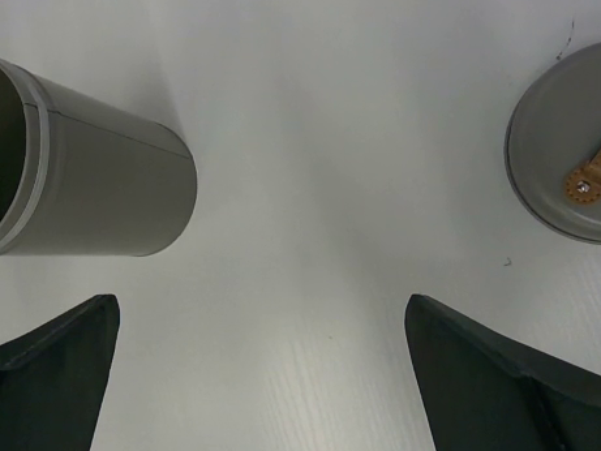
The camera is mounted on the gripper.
**Question:** Is the separation between the lid near [566, 115] and the tool tip below 52 cm? Return a boolean.
**Answer:** true

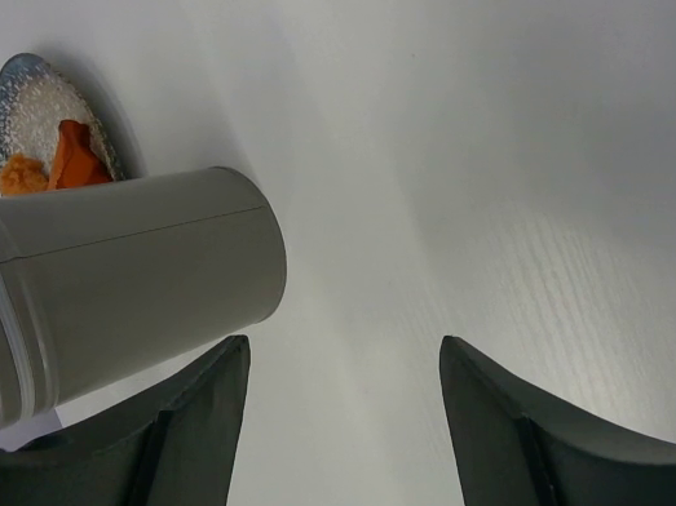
**Question:** Is the separation between the speckled plate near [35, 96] and the tool tip below 110 cm? Return a boolean.
**Answer:** true

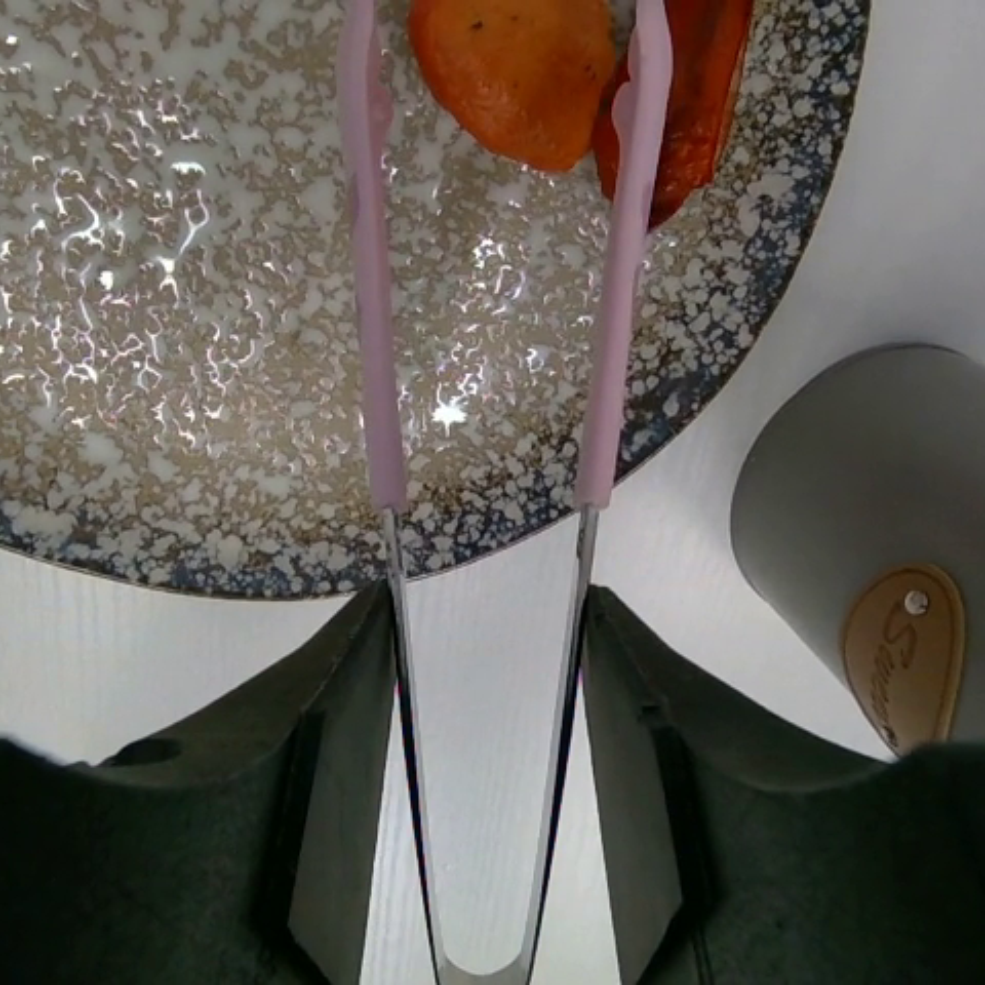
**Question:** Is the separation between the food near [522, 70] and the tool tip below 30 cm? Return a boolean.
**Answer:** true

